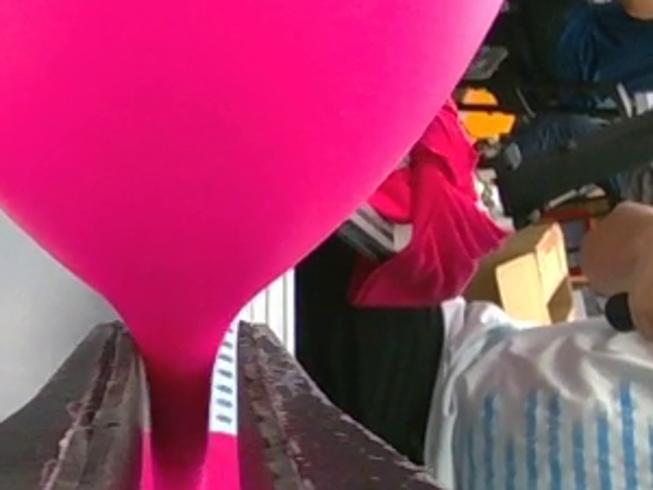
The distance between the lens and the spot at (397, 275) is 0.961 m.
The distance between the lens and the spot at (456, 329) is 1.149 m.
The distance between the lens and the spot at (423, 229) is 0.938 m.
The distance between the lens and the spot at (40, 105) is 0.082 m.
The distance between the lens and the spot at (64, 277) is 0.518 m.
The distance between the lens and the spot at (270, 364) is 0.119 m.
